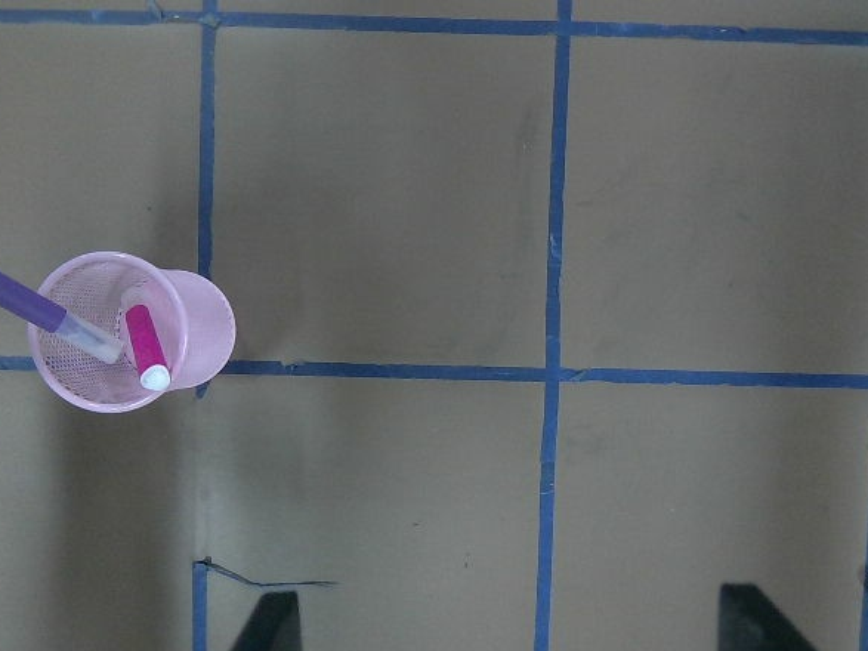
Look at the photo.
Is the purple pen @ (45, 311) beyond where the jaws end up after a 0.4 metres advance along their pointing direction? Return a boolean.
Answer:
False
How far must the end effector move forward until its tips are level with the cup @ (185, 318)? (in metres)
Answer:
Approx. 0.232 metres
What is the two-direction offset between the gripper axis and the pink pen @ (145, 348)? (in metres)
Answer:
Left: 0.184 metres, up: 0.037 metres
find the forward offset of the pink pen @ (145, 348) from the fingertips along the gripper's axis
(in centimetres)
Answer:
Approx. 22.7 centimetres
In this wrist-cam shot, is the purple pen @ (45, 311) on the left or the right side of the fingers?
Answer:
Left
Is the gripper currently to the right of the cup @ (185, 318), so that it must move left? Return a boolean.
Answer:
True
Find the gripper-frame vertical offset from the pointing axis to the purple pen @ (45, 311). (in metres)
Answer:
Up: 0.059 metres
